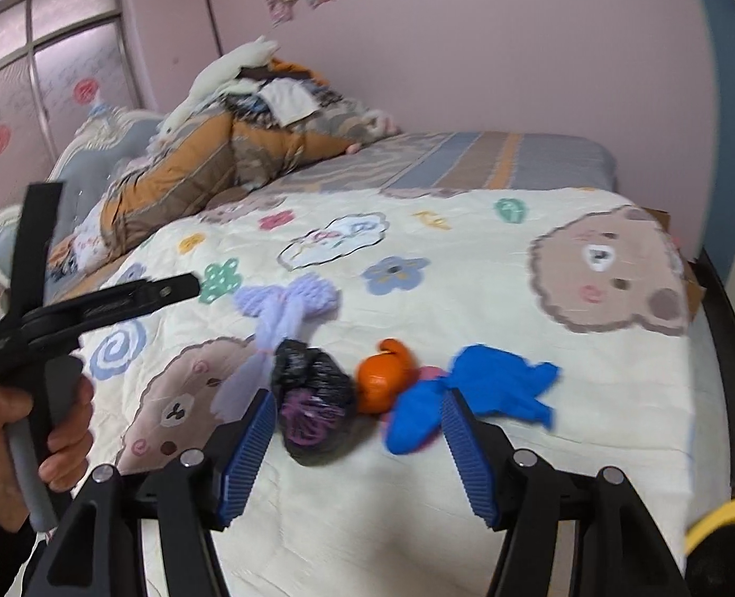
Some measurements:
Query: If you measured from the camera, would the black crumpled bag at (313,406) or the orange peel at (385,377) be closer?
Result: black crumpled bag
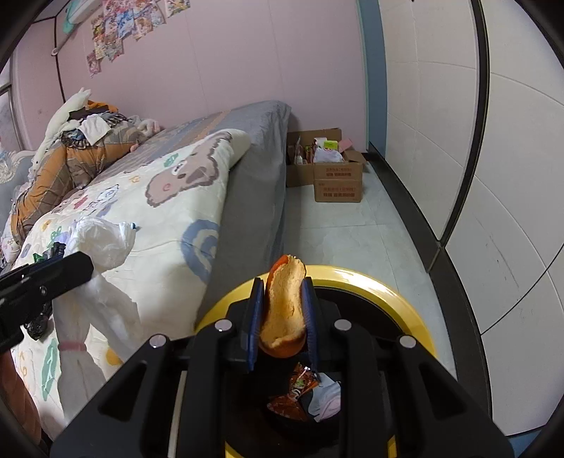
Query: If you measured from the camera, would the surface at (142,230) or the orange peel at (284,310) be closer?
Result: orange peel at (284,310)
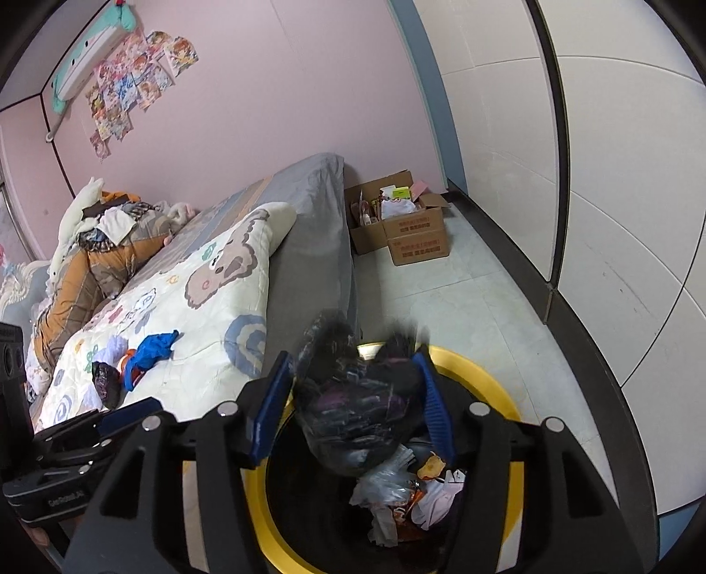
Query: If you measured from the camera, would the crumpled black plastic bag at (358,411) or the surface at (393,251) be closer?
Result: crumpled black plastic bag at (358,411)
